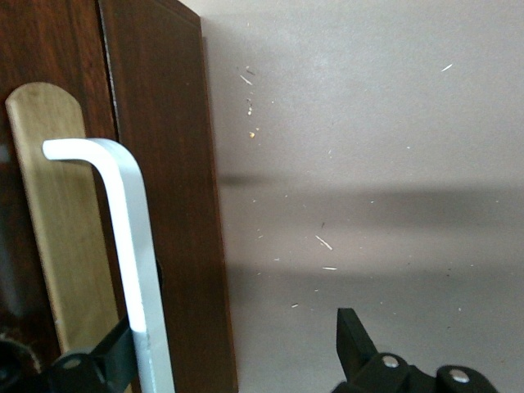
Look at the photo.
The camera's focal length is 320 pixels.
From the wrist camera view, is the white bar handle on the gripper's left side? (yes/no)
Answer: Yes.
